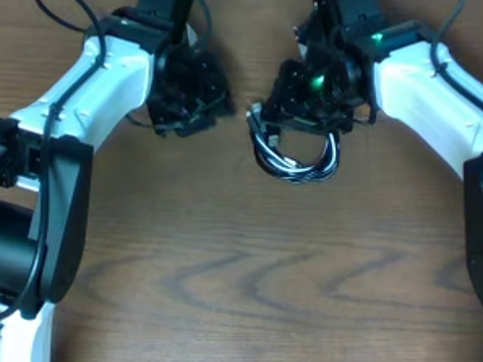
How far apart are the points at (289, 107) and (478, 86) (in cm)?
26.5
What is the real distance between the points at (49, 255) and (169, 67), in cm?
27.3
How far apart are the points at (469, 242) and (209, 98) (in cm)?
37.5
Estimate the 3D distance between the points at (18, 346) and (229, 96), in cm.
38.2
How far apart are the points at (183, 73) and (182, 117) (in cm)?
6.4
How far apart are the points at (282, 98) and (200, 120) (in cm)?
10.3
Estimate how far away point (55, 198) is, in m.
0.517
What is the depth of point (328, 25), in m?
0.772
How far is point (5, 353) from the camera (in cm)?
59.0
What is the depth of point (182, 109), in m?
0.839
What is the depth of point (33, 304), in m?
0.541
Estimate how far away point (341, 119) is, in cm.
86.0
